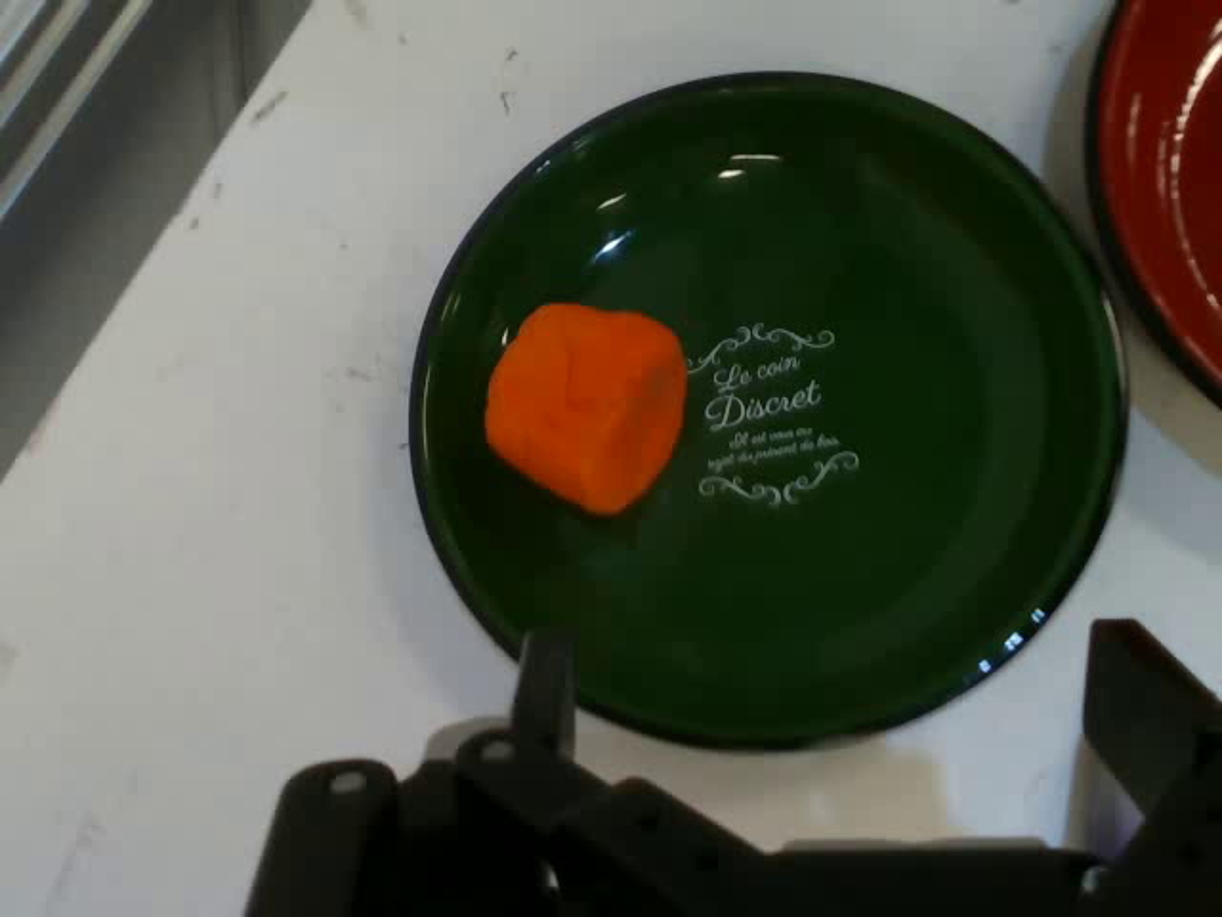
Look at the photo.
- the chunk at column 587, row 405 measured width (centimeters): 6.6
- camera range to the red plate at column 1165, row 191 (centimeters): 36.9
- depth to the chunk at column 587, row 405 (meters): 0.343
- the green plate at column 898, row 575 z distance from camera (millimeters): 362
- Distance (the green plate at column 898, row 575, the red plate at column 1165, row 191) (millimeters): 149
